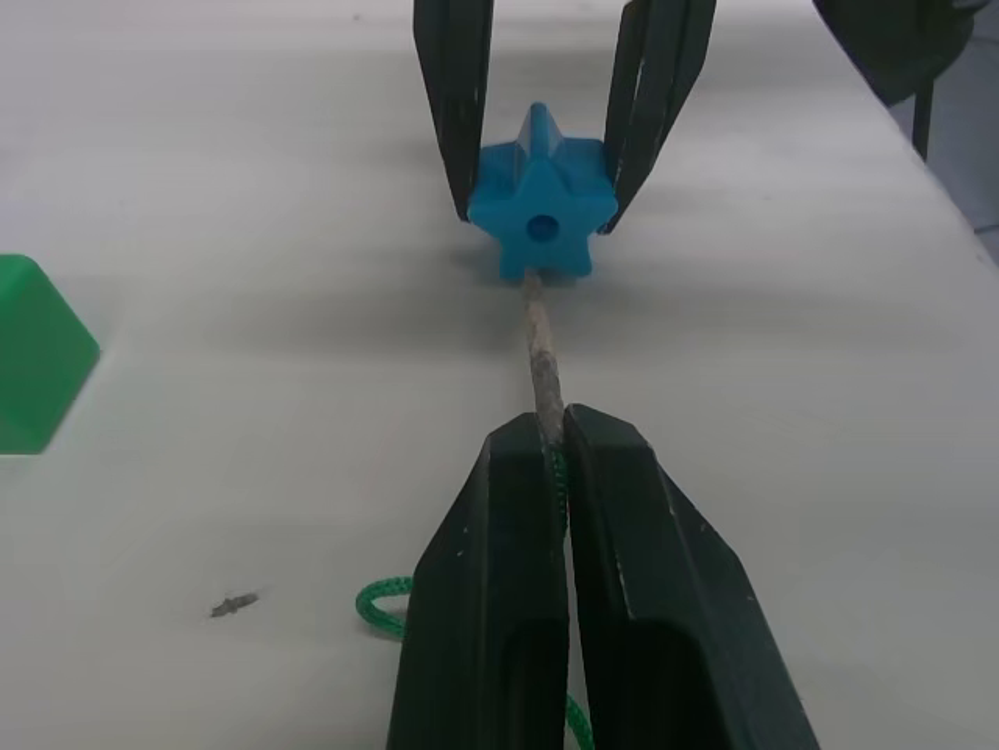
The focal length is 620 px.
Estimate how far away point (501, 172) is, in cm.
14.2
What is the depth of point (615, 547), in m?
0.07
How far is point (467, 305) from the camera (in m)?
0.15
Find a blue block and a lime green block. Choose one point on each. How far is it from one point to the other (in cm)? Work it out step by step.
Blue block: pixel (542, 196), depth ≈ 13.4 cm
Lime green block: pixel (50, 352), depth ≈ 12.5 cm
Gap across the image ≈ 10.7 cm
Depth gap = 13.4 − 12.5 = 0.9 cm
Straight-line distance = √(gap across the image² + depth gap²) = √(10.7² + 0.9²) = 10.7 cm
